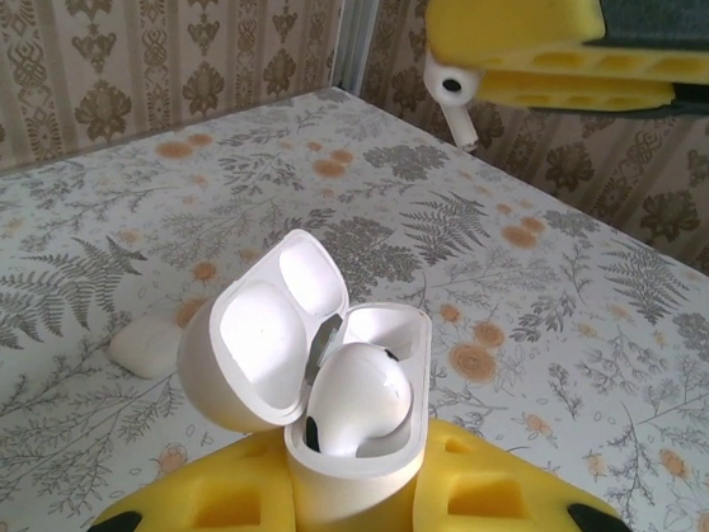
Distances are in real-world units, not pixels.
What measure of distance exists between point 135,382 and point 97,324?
6.3 cm

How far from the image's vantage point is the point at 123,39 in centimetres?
53.9

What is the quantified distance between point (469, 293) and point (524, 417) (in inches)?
5.27

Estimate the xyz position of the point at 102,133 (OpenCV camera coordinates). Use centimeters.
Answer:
(-29.8, -15.6, 57.6)

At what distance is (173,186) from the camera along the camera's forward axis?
0.515 m

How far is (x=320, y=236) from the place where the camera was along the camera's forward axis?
0.501 m

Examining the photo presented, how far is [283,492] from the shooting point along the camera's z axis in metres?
0.066

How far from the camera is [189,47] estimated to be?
23.94 inches

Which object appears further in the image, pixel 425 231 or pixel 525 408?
pixel 425 231

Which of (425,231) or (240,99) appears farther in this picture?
(240,99)

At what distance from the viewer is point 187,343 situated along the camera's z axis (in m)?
0.070

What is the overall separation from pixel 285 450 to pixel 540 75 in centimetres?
10.9

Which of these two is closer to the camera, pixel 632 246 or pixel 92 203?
pixel 92 203

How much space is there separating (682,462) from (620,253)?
0.915 ft

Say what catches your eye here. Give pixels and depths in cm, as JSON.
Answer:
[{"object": "spare white case", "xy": [146, 347], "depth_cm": 33.3}, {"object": "flowered table", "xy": [60, 245], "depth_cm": 41.8}, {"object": "open charging case", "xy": [352, 493], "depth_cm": 6.5}]

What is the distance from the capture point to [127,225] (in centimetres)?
45.5

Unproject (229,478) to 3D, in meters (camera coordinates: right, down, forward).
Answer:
(-0.018, 0.030, 0.068)

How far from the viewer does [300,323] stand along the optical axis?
8.8 cm
